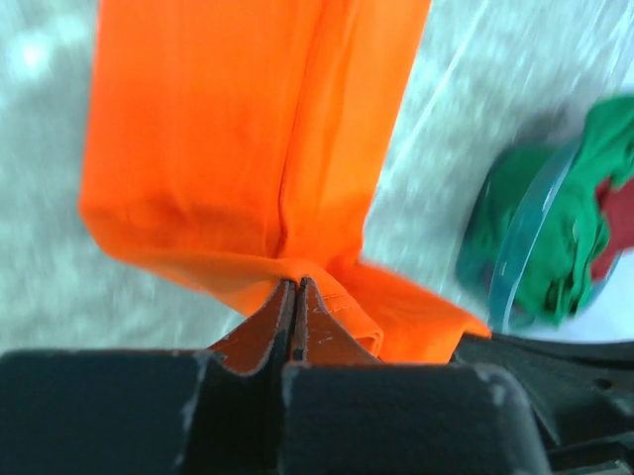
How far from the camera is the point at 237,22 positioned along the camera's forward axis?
21.8 centimetres

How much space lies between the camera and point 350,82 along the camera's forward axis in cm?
27.3

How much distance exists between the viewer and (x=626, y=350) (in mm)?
208

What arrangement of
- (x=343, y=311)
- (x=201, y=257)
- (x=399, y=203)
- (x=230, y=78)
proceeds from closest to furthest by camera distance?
1. (x=343, y=311)
2. (x=201, y=257)
3. (x=230, y=78)
4. (x=399, y=203)

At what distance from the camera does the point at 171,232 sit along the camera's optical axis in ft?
0.78

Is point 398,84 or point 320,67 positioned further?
point 398,84

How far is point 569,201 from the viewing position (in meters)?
0.44

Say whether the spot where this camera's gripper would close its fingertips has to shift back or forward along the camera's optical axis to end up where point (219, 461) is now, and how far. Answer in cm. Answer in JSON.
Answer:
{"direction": "back", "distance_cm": 10.5}

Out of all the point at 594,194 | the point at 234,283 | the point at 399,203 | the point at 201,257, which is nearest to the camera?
the point at 234,283

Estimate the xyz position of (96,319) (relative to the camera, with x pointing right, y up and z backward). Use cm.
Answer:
(-13.6, -4.9, -23.9)

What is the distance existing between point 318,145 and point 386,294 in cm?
11.3

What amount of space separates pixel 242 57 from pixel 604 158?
1.175 ft

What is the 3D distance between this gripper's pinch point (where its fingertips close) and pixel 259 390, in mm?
101

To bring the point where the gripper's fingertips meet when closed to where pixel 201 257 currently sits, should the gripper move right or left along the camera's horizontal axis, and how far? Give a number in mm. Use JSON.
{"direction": "left", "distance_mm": 54}

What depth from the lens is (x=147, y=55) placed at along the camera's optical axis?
19.9 cm

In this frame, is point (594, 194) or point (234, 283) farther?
point (594, 194)

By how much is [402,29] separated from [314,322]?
0.877 feet

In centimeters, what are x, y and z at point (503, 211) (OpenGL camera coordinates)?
(20.4, 3.1, -41.7)

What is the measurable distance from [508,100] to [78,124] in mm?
402

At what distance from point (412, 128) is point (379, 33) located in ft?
0.30

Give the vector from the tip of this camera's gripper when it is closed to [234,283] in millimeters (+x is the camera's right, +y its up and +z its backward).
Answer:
(-33, -3, -35)

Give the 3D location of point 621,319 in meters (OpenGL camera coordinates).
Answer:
(0.488, -0.126, -0.611)

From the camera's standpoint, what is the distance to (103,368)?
3.3cm

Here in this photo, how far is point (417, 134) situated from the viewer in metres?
0.35

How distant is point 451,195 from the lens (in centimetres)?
41.4

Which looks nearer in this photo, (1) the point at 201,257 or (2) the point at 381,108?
(1) the point at 201,257

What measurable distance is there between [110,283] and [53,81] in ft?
0.38
